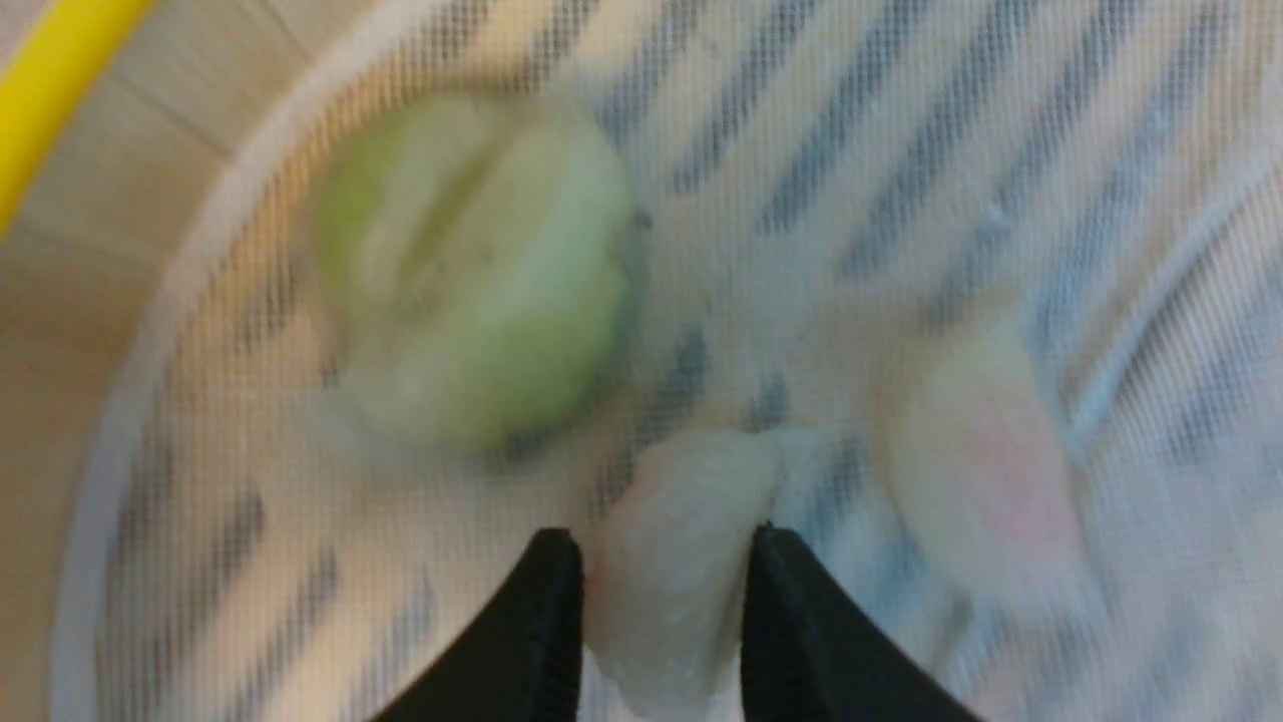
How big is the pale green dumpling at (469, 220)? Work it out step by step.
True size: about 4.5 cm
Opposite edges: (445, 96), (513, 436)
Size in the image = sqrt((513 - 445)^2 + (436 - 96)^2) = 347 px
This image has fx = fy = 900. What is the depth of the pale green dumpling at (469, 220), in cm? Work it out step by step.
Depth = focal length * true size / size in the image = 900 * 4.5 / 347 = 11.7 cm
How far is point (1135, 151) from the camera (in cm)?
13.2
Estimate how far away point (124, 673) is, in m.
0.117
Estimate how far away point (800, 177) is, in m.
0.127
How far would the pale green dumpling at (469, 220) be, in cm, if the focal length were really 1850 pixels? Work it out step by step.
Depth = focal length * true size / size in the image = 1850 * 4.5 / 347 = 24.0 cm
